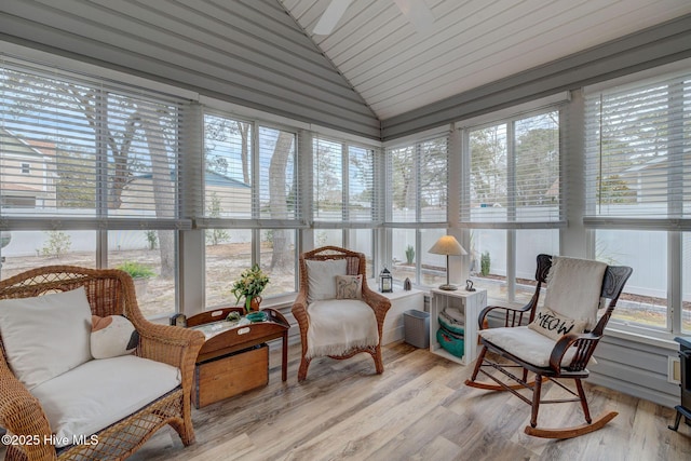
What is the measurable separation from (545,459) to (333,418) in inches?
51.3

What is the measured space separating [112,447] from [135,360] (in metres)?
0.47

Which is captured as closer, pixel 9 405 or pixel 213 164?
pixel 9 405

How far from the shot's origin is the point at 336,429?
6.59ft

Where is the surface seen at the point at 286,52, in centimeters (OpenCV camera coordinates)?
(-65, -198, 335)

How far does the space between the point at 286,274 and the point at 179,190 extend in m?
1.43

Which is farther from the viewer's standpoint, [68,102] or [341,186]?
[341,186]

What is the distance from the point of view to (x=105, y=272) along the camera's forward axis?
2.15 meters

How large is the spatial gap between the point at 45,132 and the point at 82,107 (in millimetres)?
300

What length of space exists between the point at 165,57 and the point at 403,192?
303 cm

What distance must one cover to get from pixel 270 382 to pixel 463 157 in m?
3.12

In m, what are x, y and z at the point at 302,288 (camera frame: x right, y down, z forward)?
(-0.43, 0.58, 3.01)

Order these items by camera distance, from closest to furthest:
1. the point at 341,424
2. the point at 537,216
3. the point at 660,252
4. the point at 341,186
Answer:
the point at 341,424, the point at 660,252, the point at 537,216, the point at 341,186

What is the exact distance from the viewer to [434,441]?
75.0 inches

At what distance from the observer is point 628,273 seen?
2020 mm

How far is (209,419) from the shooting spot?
2.10 meters

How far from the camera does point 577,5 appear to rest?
2361 millimetres

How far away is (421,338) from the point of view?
3326mm

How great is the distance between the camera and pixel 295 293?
3.57 meters

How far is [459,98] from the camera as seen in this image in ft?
11.6

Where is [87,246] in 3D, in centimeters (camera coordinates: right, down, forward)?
(-202, 13, 237)

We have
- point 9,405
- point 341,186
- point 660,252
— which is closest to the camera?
point 9,405

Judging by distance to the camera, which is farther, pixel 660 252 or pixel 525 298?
pixel 525 298
